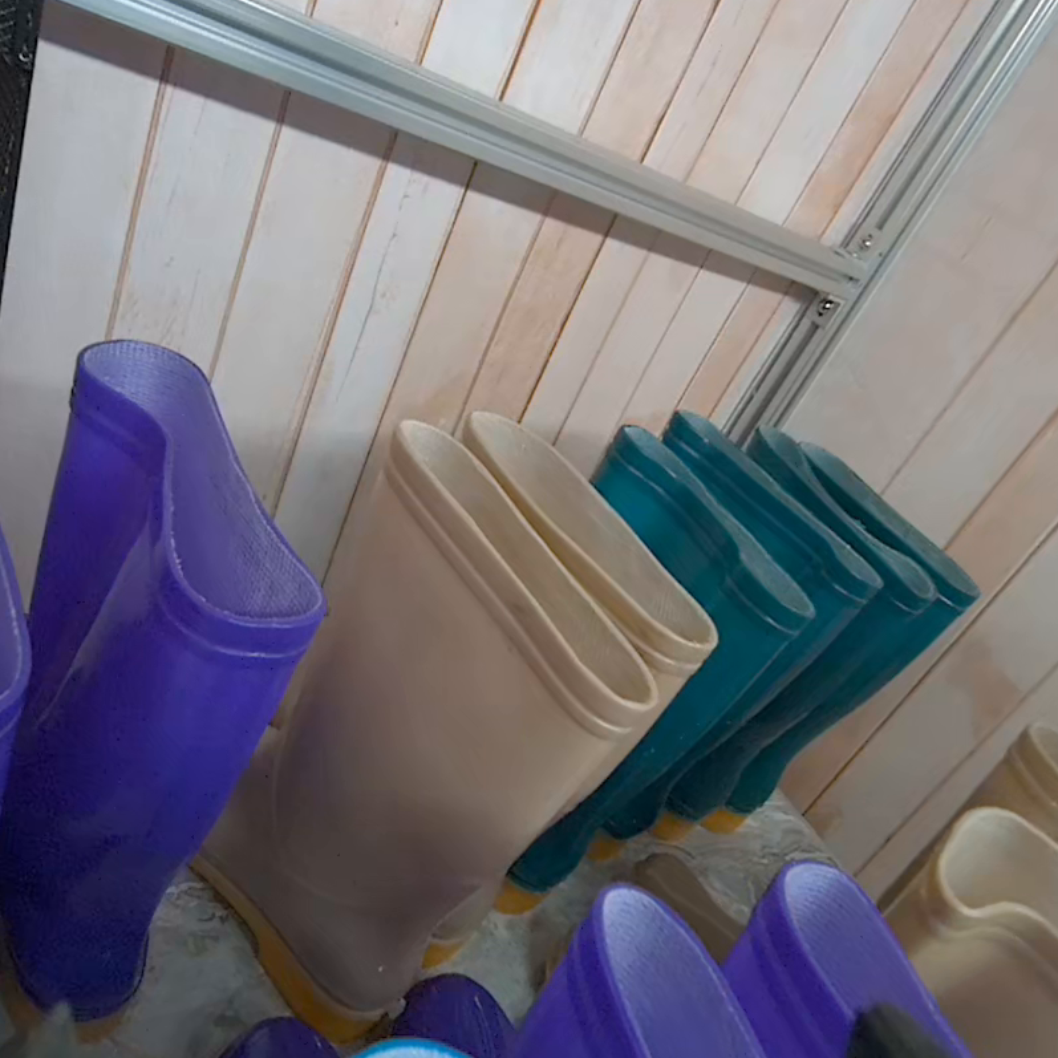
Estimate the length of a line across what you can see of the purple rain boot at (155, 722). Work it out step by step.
Physical size: about 26.5 cm
Edge pixels: (98, 1023), (216, 405)
Size in pixels = sqrt((216 - 98)^2 + (1023 - 405)^2) = 629 px
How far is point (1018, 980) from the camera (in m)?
0.311
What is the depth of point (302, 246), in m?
0.557
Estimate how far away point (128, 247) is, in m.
0.502
